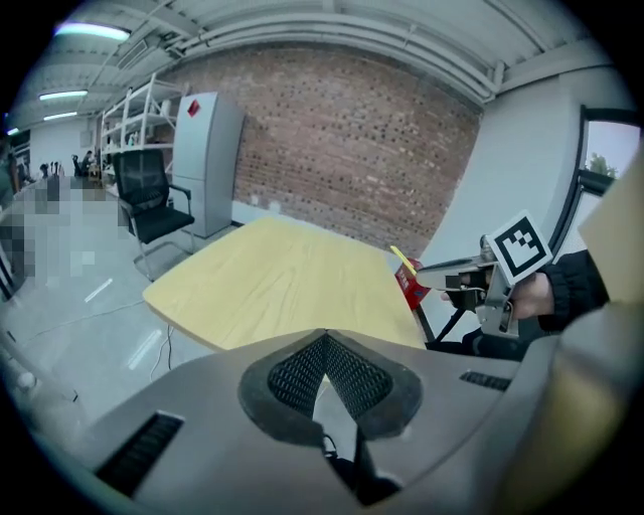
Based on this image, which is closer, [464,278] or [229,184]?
[464,278]

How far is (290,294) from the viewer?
31.2 cm

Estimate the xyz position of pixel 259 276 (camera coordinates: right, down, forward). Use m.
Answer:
(-0.150, 0.045, 0.328)

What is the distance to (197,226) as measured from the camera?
1.38 m

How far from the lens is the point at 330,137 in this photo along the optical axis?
1.33 m

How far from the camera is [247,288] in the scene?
0.29m

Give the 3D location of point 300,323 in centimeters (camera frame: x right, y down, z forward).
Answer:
(-4.4, 12.1, 25.9)

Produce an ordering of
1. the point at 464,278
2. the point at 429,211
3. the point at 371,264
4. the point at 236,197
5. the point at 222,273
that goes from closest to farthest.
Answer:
the point at 464,278, the point at 222,273, the point at 371,264, the point at 429,211, the point at 236,197

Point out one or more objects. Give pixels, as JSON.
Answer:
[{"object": "knife", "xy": [403, 261]}, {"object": "black office chair", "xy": [152, 207]}]

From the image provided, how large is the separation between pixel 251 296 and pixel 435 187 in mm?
1974

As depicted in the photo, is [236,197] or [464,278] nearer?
[464,278]

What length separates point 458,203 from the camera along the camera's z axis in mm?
1319

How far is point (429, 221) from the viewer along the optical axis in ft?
5.23

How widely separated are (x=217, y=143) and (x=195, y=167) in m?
0.32

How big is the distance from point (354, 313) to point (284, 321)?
153 millimetres

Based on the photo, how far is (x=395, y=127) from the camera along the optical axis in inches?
46.70

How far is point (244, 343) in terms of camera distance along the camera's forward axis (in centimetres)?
19.4

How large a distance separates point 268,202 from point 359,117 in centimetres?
140.0
